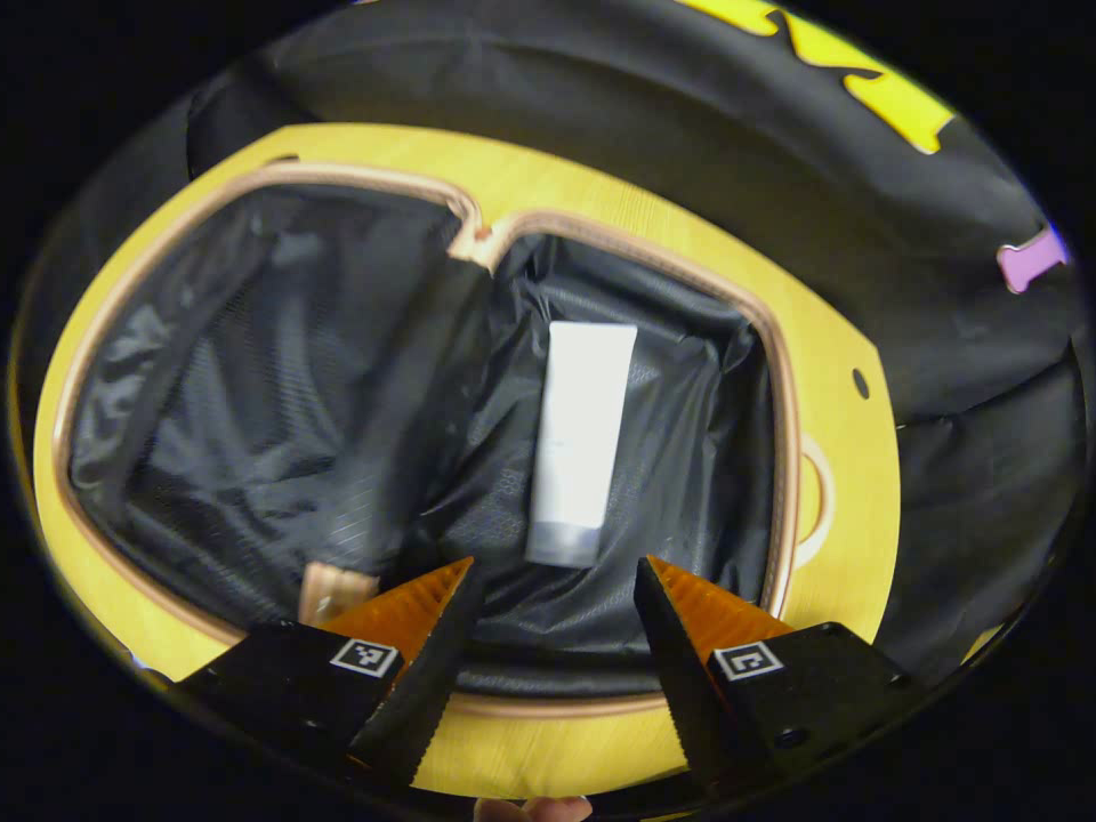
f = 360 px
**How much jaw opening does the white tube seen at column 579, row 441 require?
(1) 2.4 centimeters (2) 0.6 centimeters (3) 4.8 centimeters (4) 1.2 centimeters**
(3)

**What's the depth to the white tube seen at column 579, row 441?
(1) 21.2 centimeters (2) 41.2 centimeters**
(1)

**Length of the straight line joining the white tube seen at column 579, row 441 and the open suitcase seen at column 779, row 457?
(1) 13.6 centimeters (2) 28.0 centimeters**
(1)

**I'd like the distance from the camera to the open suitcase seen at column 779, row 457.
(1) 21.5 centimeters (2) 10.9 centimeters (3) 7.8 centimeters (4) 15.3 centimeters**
(1)

